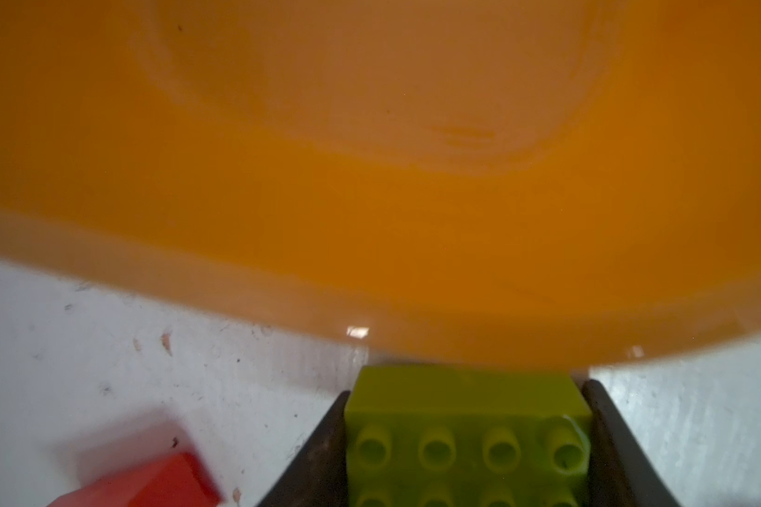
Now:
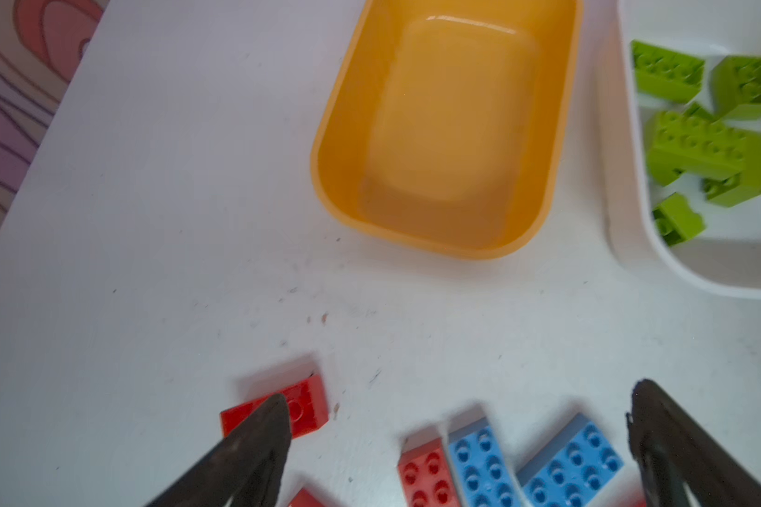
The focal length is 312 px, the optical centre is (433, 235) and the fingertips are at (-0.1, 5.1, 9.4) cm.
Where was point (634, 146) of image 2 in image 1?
out of view
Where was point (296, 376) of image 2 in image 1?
[148, 445]
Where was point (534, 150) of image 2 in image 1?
out of view
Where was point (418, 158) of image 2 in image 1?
out of view
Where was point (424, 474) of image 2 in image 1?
out of view
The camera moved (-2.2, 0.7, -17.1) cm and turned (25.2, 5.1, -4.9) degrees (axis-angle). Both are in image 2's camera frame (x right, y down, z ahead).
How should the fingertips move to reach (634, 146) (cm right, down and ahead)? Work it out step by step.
Same point in image 1: out of view, so can't triangulate
Estimated depth ≈ 20.7 cm
Right of the camera ≈ 13.3 cm
Down from the camera ≈ -5.5 cm
Offset = (right, down, depth) - fingertips = (13.3, -5.5, 20.7) - (-0.1, 5.1, 9.4) = (13.4, -10.6, 11.3) cm
Is that point where the fingertips would close? no
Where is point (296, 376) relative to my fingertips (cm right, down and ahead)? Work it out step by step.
Same point in image 1: (148, 445)
Lens distortion: small
With the camera's turn undone = (148, 445) rotated by (-25.2, -5.1, 4.9) degrees = (-164, 764)
Shift in x = -164 - 296 = -460 px
Pixels from centre = -164 - 433 = -597 px
Depth = (focal length · move right - pixels from centre · move ahead) / shift = (312 · (-2.2) - (-597) · (-17.1)) / (-460) = (-686.4 - 10208.7) / (-460) = -10895.1 / (-460) = 23.7 cm
Right of the camera ≈ -10.5 cm
Down from the camera ≈ 10.0 cm
Offset = (right, down, depth) - fingertips = (-10.5, 10.0, 23.7) - (-0.1, 5.1, 9.4) = (-10.4, 4.9, 14.3) cm
Is that point where the fingertips would close? no
